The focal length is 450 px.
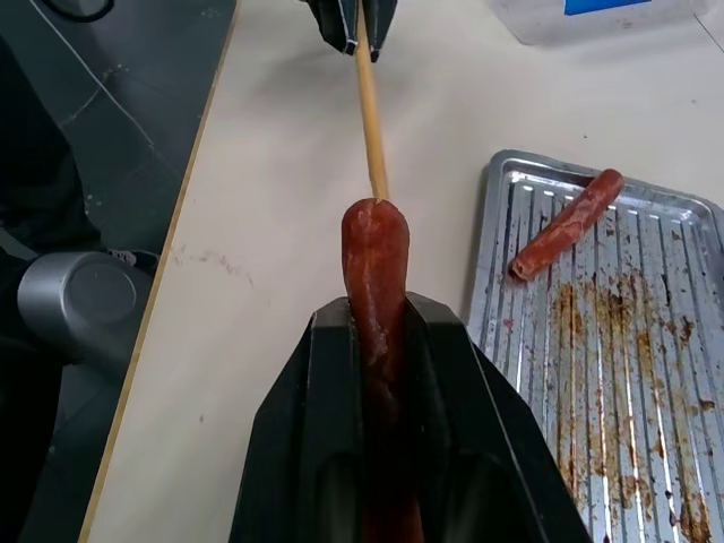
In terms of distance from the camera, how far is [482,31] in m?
0.350

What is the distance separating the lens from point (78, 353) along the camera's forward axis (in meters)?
0.348

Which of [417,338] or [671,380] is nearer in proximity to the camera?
[417,338]

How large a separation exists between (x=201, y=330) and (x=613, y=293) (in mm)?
203

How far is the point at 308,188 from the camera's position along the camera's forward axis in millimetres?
259

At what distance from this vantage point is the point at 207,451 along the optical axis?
0.182m

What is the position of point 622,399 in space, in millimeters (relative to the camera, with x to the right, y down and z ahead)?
(117, 58, 194)

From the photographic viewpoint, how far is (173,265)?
230mm

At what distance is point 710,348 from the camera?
0.677ft

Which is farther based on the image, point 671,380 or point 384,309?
point 671,380

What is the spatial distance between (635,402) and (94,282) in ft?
1.210

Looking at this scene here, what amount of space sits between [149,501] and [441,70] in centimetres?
31.2

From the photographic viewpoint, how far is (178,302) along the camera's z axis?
218mm

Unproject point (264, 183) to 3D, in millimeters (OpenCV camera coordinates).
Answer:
(-54, -50, 261)

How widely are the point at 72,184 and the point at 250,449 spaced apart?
38.97 inches

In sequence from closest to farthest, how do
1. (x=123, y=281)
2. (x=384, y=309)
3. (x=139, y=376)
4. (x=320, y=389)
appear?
(x=320, y=389)
(x=384, y=309)
(x=139, y=376)
(x=123, y=281)

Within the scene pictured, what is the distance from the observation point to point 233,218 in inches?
9.73

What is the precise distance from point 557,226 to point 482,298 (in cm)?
5.4

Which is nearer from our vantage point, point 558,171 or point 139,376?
point 139,376

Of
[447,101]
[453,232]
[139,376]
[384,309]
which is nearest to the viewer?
[384,309]

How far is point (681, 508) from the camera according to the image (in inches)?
6.82

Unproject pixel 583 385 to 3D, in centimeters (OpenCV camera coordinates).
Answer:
(10.1, 5.2, 19.7)
